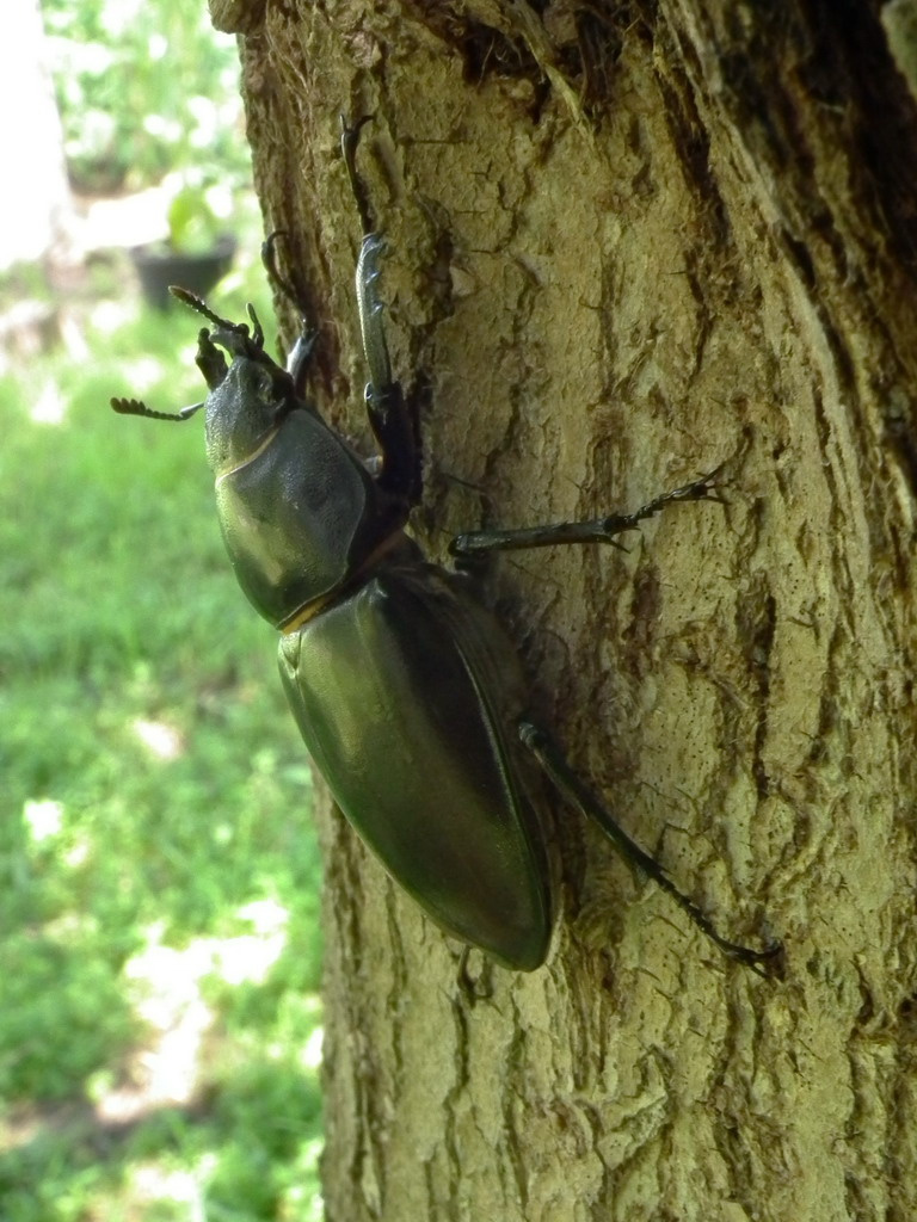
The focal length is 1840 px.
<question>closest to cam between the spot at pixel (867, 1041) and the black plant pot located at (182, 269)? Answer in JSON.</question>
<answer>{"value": "spot at pixel (867, 1041)"}</answer>
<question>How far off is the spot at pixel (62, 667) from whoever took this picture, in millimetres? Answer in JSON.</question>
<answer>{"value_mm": 2842}</answer>
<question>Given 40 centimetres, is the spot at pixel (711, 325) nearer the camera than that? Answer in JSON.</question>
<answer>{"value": false}</answer>
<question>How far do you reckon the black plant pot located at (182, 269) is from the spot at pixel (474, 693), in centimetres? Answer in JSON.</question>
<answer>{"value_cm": 370.0}</answer>
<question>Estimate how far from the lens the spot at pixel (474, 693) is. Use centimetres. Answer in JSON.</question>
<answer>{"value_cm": 117.7}</answer>
